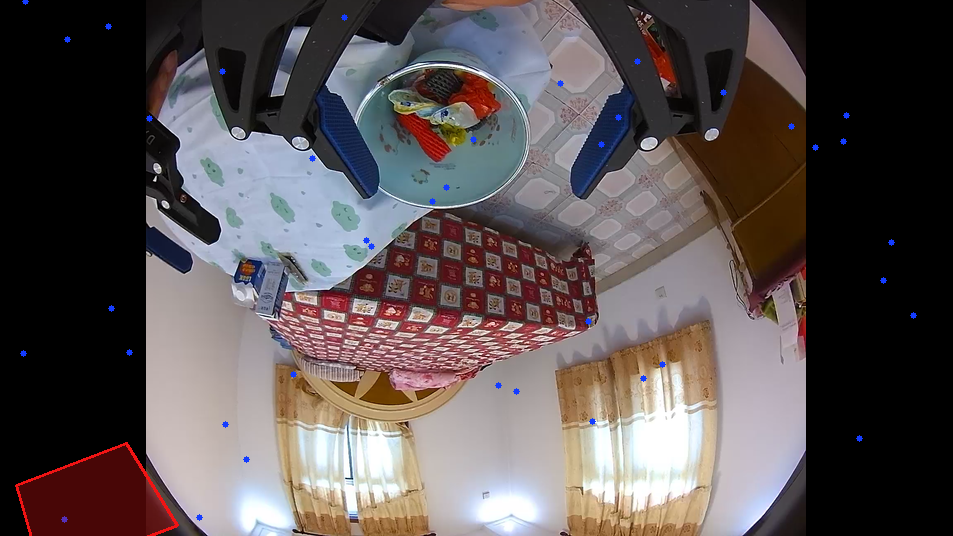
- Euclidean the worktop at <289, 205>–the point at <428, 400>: 2.70 m.
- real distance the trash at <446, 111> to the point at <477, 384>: 3.07 m.
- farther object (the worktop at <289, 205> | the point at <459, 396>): The point at <459, 396>.
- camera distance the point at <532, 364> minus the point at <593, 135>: 2.57 m.
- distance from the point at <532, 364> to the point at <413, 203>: 2.70 m.
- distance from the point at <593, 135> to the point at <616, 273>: 2.26 m.
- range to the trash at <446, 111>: 0.30 m.
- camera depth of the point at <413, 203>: 0.37 m.
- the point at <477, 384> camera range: 2.88 m.
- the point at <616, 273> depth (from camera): 1.99 m.
